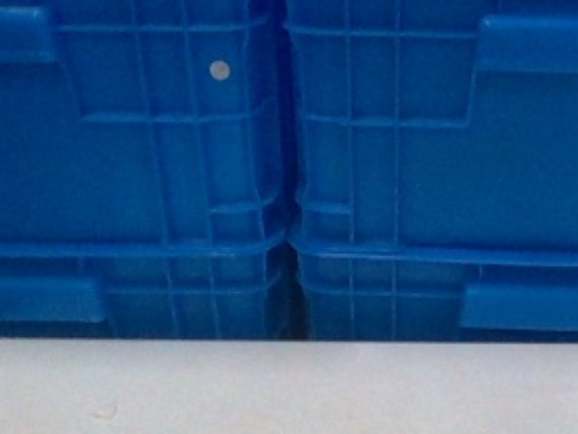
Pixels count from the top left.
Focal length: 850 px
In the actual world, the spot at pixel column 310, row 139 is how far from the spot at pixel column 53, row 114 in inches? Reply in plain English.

They're about 5.5 inches apart.

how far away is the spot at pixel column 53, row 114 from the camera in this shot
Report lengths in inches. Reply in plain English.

Its depth is about 19.4 inches.

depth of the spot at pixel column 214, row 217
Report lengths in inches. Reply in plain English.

19.9 inches.

